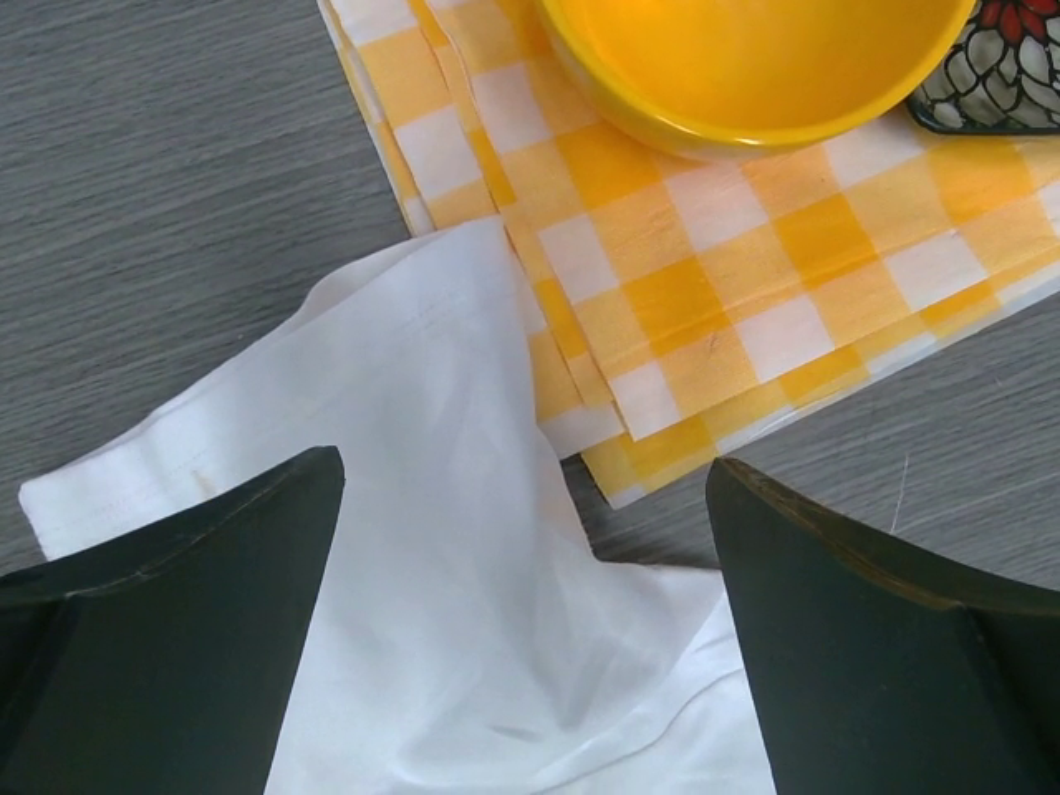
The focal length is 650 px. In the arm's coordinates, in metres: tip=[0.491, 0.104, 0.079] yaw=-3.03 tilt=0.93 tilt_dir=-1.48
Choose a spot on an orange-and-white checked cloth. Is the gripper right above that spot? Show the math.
Orange-and-white checked cloth: pixel (696, 249)
Going straight down, the gripper lands at: (518, 465)
Error right in the picture ≈ 0.054 m
Error up in the picture ≈ 0.067 m
Picture right, in the arm's axes = (cos(yaw), sin(yaw)) = (cos(-3.03), sin(-3.03)) = (-0.994, -0.111)
Picture up, in the arm's axes = (-sin(yaw), cos(yaw)) = (0.111, -0.994)
Move = error right * picture right + error up * picture up = 0.054 * (-0.994, -0.111) + 0.067 * (0.111, -0.994) = (-0.046, -0.073) m
Goal = tip + move = (0.491, 0.104) + (-0.046, -0.073) = (0.445, 0.031) m
Distance to move = sqrt((-0.046)^2 + (-0.073)^2) = 0.086 m
Lined up (within 0.02 m)? 0.086 >= 0.02, so no
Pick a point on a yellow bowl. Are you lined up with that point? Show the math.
Yellow bowl: pixel (746, 67)
Going straight down, the gripper lands at: (518, 465)
Error right in the picture ≈ 0.067 m
Error up in the picture ≈ 0.121 m
Picture right, in the arm's axes = (cos(yaw), sin(yaw)) = (cos(-3.03), sin(-3.03)) = (-0.994, -0.111)
Picture up, in the arm's axes = (-sin(yaw), cos(yaw)) = (0.111, -0.994)
Move = error right * picture right + error up * picture up = 0.067 * (-0.994, -0.111) + 0.121 * (0.111, -0.994) = (-0.053, -0.128) m
Goal = tip + move = (0.491, 0.104) + (-0.053, -0.128) = (0.438, -0.024) m
Distance to move = sqrt((-0.053)^2 + (-0.128)^2) = 0.139 m
Lined up (within 0.02 m)? 0.139 >= 0.02, so no
